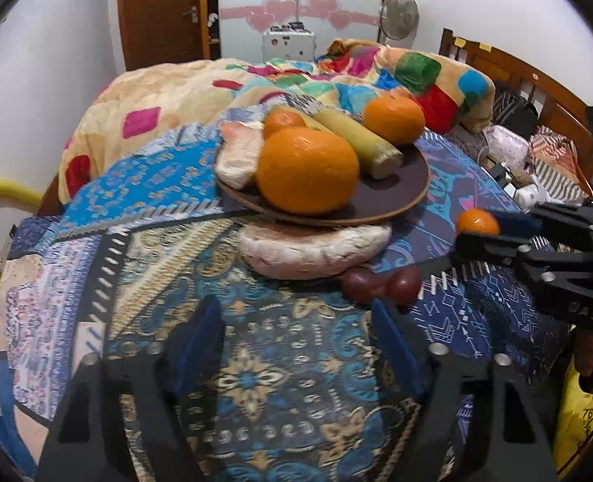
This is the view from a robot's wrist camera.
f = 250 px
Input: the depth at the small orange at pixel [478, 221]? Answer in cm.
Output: 12.4
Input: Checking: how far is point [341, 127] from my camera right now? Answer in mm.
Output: 211
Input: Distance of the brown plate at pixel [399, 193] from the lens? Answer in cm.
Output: 17.7
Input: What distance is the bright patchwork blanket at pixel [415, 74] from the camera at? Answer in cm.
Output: 53.6
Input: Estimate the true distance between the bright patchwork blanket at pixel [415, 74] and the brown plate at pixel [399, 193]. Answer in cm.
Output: 64.0
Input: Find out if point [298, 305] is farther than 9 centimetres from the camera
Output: yes
